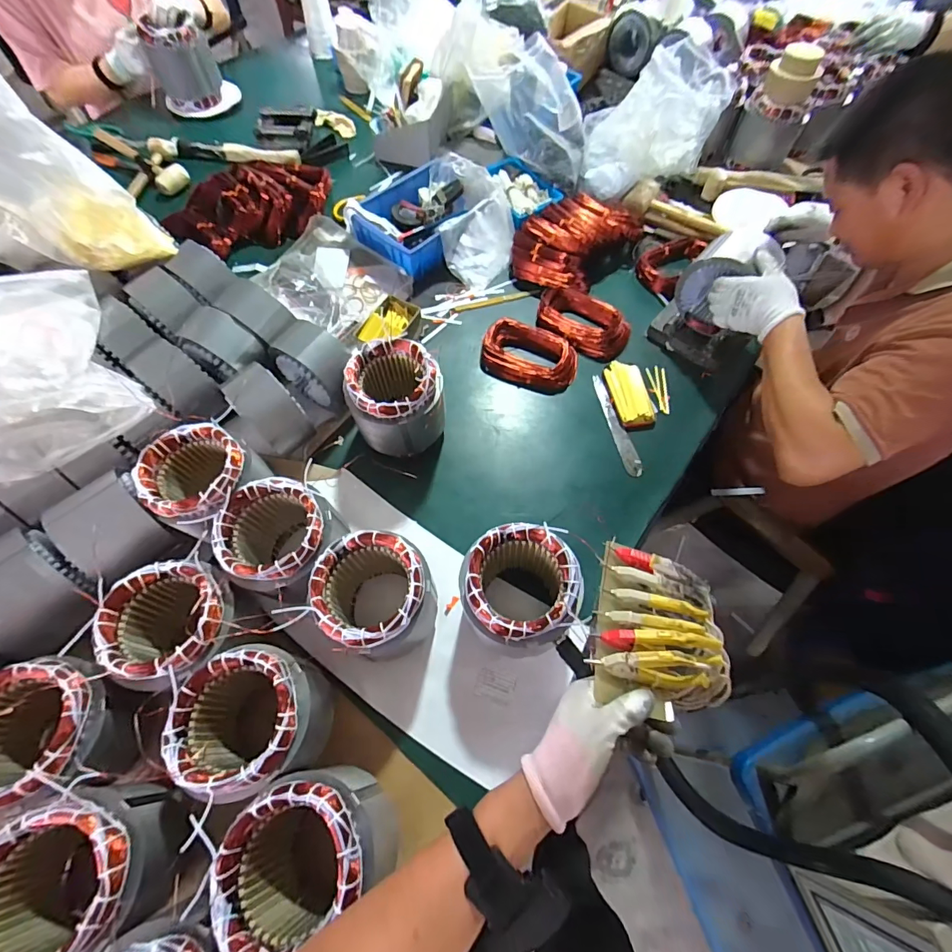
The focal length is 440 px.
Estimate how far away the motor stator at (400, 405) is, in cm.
75.6
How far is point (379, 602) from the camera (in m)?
0.545
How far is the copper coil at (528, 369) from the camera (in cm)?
89.1
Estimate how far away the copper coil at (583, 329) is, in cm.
94.9
